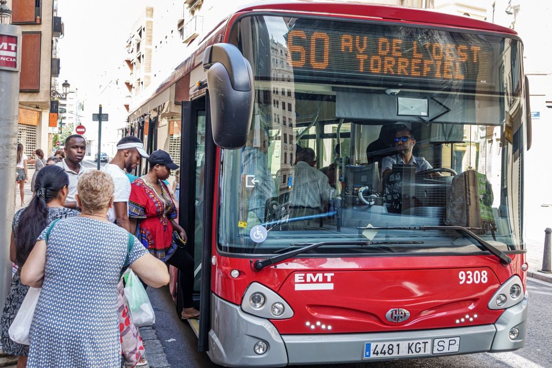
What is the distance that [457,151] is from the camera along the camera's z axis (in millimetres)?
4648

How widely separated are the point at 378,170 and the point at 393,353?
1318mm

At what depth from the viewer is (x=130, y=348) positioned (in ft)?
13.2

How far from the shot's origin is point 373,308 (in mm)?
4188

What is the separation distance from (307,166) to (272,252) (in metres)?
0.68

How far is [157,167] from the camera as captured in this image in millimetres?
5910

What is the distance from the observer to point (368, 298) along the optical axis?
164 inches

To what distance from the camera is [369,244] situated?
4219 mm

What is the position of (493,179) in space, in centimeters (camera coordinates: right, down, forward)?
(166, -4, 464)

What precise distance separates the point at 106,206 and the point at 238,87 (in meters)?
1.09

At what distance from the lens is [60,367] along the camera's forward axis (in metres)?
2.98

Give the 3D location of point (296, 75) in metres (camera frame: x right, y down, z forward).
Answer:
(0.14, -0.75, 4.20)

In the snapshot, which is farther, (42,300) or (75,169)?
(75,169)

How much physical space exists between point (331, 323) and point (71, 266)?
1.89 meters

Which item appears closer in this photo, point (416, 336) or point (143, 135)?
point (416, 336)

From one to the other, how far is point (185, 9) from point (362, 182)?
3868 cm

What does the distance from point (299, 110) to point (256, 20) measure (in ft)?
2.23

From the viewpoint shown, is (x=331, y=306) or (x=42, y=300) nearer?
(x=42, y=300)

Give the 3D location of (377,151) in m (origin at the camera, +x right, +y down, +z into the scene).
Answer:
(0.75, -0.24, 4.50)

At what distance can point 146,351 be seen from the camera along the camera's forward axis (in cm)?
559

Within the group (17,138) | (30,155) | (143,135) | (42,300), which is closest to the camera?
(42,300)

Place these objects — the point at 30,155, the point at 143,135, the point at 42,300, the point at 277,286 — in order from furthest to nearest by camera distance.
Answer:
the point at 30,155 > the point at 143,135 > the point at 277,286 > the point at 42,300

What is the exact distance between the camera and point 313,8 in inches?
168
